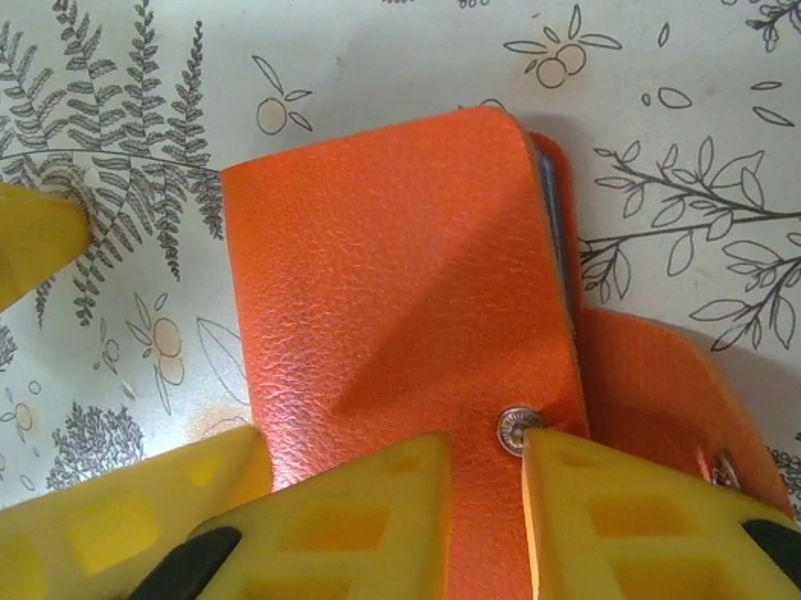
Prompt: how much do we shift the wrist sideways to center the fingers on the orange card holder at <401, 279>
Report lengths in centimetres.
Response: My estimate is 1.4 cm left.

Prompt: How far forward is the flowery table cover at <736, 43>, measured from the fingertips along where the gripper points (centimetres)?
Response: 1.9 cm ahead.

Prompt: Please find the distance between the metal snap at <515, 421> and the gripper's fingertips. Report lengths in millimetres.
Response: 8 mm, roughly.

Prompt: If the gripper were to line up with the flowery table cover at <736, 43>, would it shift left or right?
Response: It's right for the flowery table cover at <736, 43>.

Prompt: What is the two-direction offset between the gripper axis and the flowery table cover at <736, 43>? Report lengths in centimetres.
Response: Shift 3.6 cm right and 6.1 cm up.

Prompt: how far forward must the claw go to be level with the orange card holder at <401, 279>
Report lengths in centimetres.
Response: Estimated 1.5 cm.

